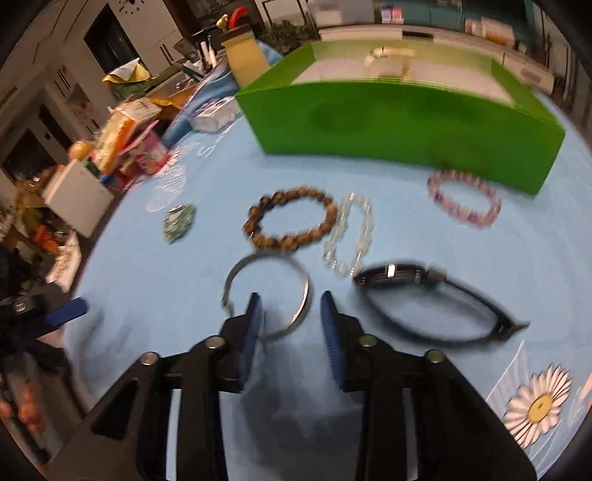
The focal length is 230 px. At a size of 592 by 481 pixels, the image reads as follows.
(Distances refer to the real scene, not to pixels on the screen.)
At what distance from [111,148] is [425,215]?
1.351 ft

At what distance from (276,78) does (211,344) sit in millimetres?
253

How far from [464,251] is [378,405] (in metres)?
0.12

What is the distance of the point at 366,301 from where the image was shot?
0.12 m

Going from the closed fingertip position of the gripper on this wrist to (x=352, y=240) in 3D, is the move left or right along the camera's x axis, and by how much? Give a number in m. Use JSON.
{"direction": "right", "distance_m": 0.037}

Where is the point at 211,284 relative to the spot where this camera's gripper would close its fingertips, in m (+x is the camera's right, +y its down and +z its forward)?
(-0.060, -0.004, 0.029)

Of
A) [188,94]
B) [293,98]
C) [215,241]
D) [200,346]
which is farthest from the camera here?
[188,94]

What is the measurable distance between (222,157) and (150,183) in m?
0.14

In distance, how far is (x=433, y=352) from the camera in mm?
64

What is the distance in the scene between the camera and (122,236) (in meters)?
0.24

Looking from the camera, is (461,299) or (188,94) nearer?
(461,299)

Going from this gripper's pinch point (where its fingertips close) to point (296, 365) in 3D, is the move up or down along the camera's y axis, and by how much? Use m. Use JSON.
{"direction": "down", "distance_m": 0.032}

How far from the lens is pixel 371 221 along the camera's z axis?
147mm

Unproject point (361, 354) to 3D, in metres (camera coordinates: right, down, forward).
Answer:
(0.025, 0.040, 0.071)

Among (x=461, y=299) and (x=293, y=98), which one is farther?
(x=293, y=98)

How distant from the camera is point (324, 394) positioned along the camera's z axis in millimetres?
100

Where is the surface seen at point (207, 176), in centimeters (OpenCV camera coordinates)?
(-9.6, -7.3, 23.7)

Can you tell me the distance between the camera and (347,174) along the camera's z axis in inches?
6.91

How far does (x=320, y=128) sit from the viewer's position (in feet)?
0.55

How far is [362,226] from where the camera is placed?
5.75 inches

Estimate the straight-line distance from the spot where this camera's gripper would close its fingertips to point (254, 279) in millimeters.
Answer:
35

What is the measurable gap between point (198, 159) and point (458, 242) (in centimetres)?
29.4

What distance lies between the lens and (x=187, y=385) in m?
0.05

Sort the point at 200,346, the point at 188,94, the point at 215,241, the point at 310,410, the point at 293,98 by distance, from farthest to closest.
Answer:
the point at 188,94
the point at 215,241
the point at 293,98
the point at 310,410
the point at 200,346

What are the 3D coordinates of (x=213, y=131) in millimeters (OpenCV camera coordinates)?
(-118, -164, 299)

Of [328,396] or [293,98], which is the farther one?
[293,98]

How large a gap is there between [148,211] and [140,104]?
0.19 metres
